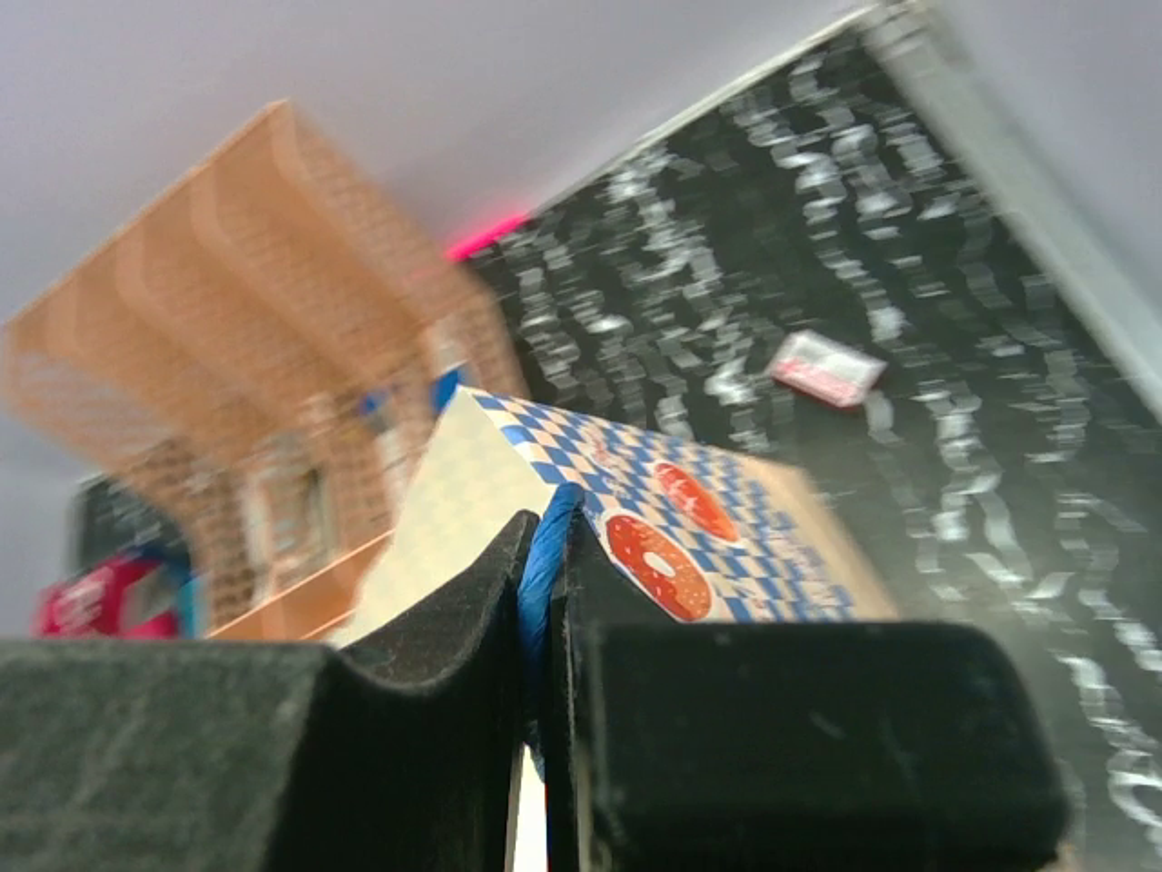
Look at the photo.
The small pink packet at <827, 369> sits 52.8 centimetres from the camera.
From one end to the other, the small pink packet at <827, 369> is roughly 7.3 centimetres.
